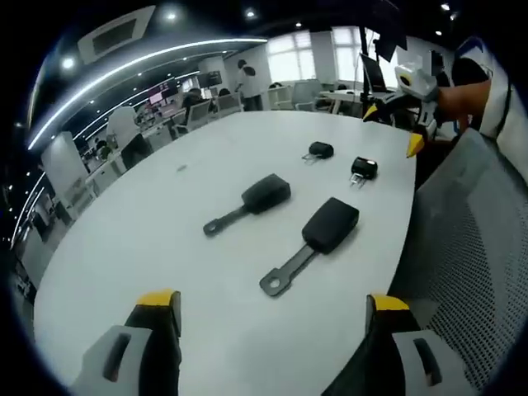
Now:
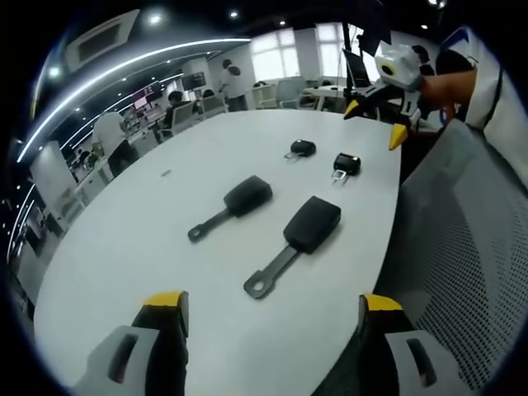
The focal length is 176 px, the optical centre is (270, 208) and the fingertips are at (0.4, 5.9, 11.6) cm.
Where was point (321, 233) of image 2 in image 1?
[339, 233]
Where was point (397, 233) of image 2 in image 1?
[410, 240]
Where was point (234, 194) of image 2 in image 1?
[252, 191]
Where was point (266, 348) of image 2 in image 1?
[279, 346]
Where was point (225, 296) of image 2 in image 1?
[239, 293]
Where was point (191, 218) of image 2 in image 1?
[207, 213]
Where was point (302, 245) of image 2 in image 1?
[320, 245]
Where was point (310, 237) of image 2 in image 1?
[328, 237]
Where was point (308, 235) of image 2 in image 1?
[326, 235]
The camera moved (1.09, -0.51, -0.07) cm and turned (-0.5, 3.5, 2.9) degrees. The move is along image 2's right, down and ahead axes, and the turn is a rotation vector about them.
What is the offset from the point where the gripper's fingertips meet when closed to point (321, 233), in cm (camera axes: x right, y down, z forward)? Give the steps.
Same point in image 1: (339, 233)
Lens distortion: small
Corrected for the turn = (339, 233) rotated by (0.5, -3.5, -2.9) degrees = (328, 228)
Disparity in x = 328 − 321 = 7 px, too small to triangulate
Depth by eye ≈ 21.1 cm
Right of the camera ≈ 6.3 cm
Down from the camera ≈ 3.0 cm
From the fingertips = (right, down, depth) − fingertips = (6.3, 3.0, 21.1) − (0.4, 5.9, 11.6) = (5.9, -2.9, 9.5) cm
Is that point where the fingertips would close? no
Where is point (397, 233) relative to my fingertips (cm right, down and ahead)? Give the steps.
Same point in image 1: (410, 240)
Lens distortion: too large to triangulate
Depth by eye ≈ 23.7 cm
Right of the camera ≈ 21.2 cm
Down from the camera ≈ 4.2 cm
From the fingertips = (right, down, depth) − fingertips = (21.2, 4.2, 23.7) − (0.4, 5.9, 11.6) = (20.8, -1.7, 12.1) cm
Is that point where the fingertips would close? no
